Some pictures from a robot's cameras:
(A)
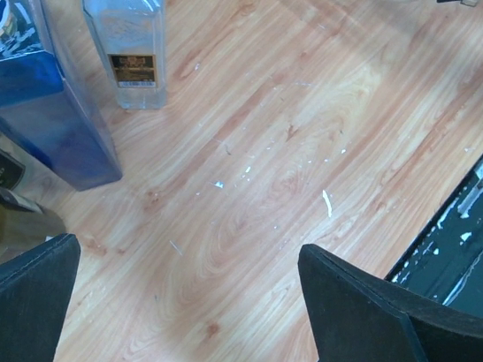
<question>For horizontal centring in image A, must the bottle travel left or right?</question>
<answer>Right</answer>
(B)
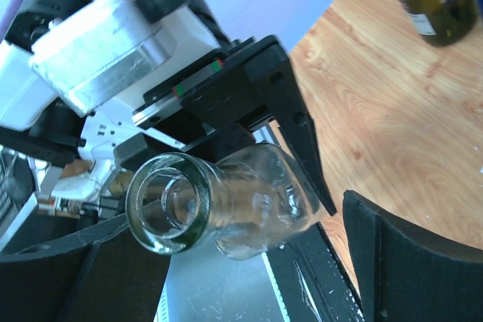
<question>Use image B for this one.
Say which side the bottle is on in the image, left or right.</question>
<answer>Right</answer>
